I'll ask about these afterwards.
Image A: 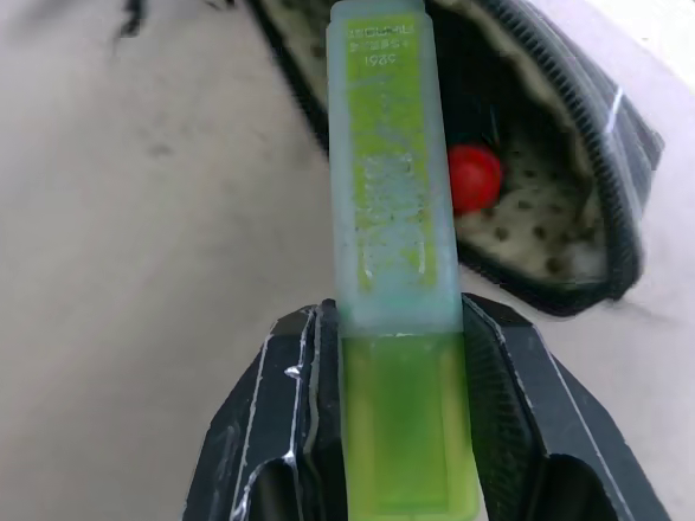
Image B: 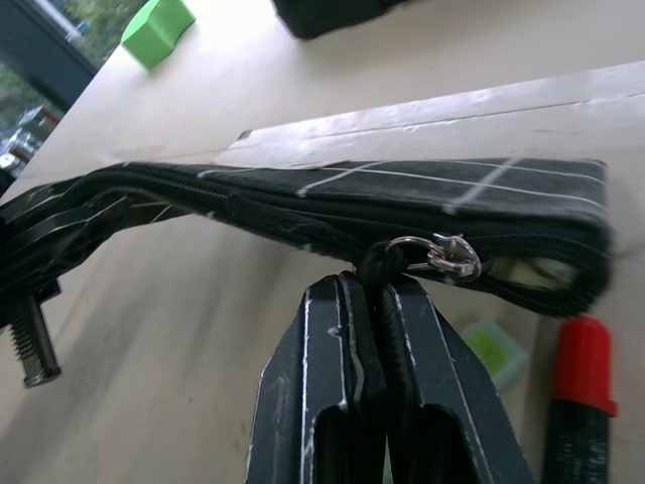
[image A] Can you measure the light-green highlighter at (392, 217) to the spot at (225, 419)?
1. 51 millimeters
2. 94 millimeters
1.

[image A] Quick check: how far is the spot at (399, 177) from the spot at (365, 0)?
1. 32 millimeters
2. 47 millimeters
2.

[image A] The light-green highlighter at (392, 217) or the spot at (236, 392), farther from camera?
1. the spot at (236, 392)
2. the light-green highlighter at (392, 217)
2.

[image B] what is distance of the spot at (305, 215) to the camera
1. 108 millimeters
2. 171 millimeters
1.

